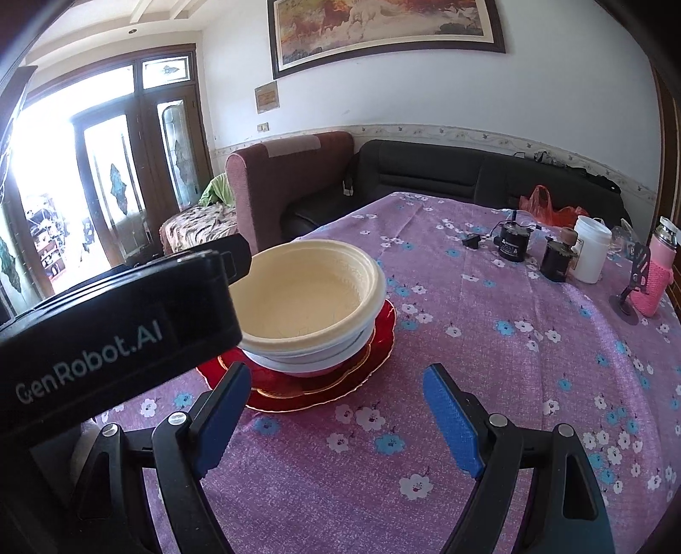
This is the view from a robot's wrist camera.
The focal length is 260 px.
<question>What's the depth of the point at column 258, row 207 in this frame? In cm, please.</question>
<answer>134.4 cm</answer>
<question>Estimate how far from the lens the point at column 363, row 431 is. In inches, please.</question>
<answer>7.9 in</answer>
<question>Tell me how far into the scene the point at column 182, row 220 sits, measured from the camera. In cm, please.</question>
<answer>212.9 cm</answer>
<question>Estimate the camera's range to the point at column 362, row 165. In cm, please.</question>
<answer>160.2 cm</answer>
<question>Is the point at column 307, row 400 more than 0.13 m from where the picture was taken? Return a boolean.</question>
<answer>true</answer>
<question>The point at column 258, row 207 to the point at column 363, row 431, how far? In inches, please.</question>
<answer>53.7 in</answer>
